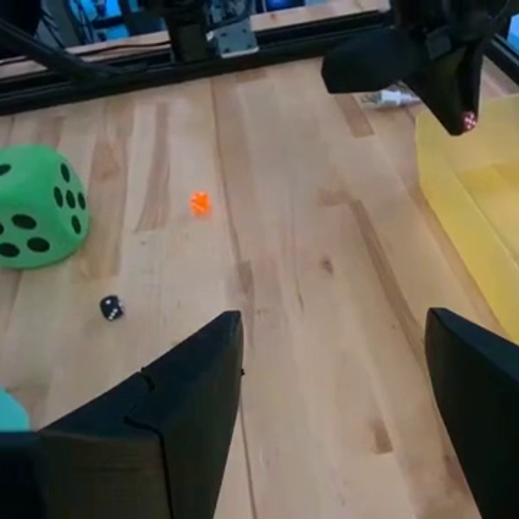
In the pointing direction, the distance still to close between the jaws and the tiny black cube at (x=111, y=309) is 0.226 m.
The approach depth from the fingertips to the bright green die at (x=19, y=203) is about 0.255 m.
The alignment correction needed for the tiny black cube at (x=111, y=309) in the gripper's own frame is 0.156 m to the left and 0.107 m down.
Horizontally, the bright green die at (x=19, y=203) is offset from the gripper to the left.
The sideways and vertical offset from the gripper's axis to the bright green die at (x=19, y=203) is 0.229 m to the left and 0.032 m down.
